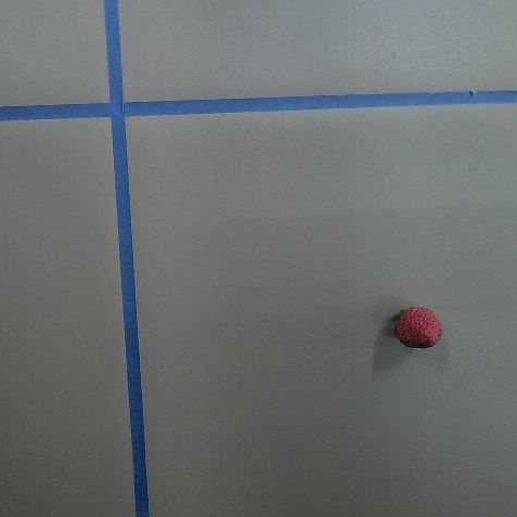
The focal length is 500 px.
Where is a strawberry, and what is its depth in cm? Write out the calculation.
Location: (416, 327)
Opposite edges: (417, 308), (417, 347)
Size in pixels = 347 − 308 = 39 px
Real size ≈ 2.9 cm
Distance = focal length × real size ÷ size in pixels = 500 × 2.9 ÷ 39 = 37.2 cm
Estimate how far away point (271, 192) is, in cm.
37.0
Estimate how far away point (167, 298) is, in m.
0.368
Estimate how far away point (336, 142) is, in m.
0.371
